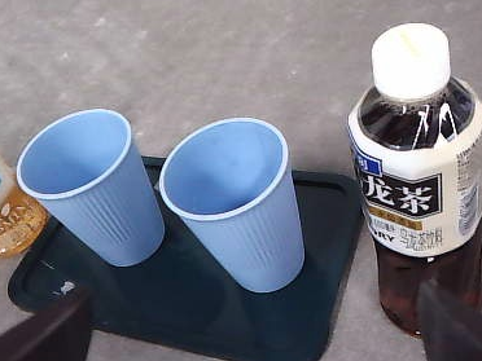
- Relative to the photo, should the oolong bottle be pushed down or up so it arrives at the tray at (x=207, y=309)?
- Down.
- The tray at (x=207, y=309) is the target. Which way does the oolong bottle have to move in the image to reach it, right or left?
- Left.
- How does the tray at (x=207, y=309) compare with the oolong bottle in distance from the camera? Answer closer or farther.
- Farther.
